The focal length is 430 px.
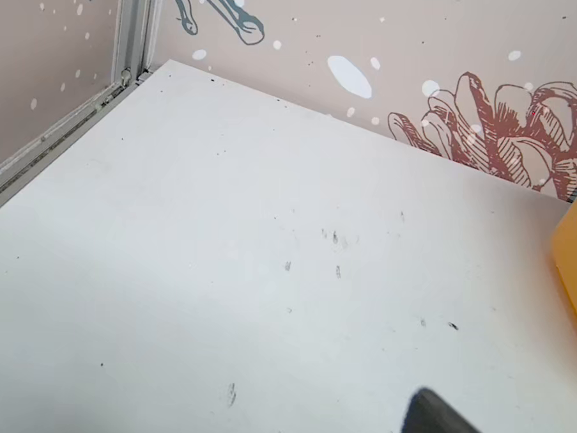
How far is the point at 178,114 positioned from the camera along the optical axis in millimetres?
433

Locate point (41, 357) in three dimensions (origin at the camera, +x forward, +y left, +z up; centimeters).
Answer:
(21.3, 13.0, -6.9)

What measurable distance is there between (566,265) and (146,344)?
355 millimetres

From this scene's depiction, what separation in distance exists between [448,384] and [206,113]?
1.009ft

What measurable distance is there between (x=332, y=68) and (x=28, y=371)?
1.462ft

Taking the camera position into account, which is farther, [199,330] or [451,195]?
[451,195]

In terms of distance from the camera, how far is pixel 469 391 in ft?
1.009

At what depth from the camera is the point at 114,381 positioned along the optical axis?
8.72 inches

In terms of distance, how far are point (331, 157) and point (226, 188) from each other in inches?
5.69

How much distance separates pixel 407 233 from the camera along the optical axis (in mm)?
414

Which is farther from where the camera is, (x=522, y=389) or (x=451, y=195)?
(x=451, y=195)

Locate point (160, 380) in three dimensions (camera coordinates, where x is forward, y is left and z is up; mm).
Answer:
(232, 70, -81)

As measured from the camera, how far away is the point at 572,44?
50.2 cm

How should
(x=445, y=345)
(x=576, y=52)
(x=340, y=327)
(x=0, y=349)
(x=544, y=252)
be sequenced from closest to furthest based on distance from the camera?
(x=0, y=349) → (x=340, y=327) → (x=445, y=345) → (x=544, y=252) → (x=576, y=52)

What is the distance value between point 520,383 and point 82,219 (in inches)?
12.03

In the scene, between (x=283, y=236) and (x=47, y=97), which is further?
(x=47, y=97)

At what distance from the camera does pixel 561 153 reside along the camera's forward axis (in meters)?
0.561

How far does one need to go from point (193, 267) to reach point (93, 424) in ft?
0.372

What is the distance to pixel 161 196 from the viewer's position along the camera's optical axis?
0.333 meters

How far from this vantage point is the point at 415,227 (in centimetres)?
42.6

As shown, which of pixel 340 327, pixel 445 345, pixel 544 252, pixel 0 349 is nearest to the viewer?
pixel 0 349

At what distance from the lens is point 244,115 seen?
477mm

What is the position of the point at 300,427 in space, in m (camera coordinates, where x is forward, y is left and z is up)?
(0.246, -0.002, -0.102)
